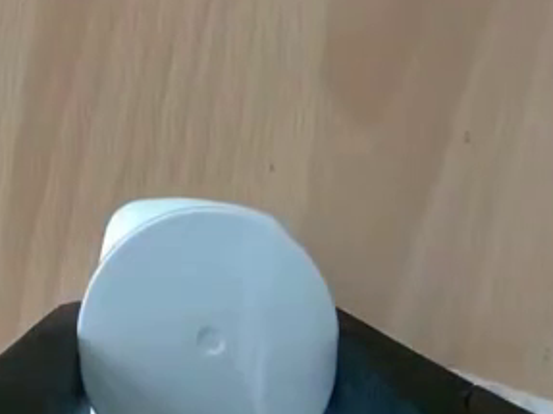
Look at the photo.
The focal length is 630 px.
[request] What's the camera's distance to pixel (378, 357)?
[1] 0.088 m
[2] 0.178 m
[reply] 1
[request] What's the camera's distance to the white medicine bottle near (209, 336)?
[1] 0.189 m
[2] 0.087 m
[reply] 2
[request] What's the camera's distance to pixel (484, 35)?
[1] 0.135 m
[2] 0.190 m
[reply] 2
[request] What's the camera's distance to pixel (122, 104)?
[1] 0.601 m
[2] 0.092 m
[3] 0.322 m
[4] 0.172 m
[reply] 4
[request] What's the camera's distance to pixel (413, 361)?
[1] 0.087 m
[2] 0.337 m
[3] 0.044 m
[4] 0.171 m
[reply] 1
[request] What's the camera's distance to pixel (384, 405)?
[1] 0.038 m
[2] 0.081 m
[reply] 2
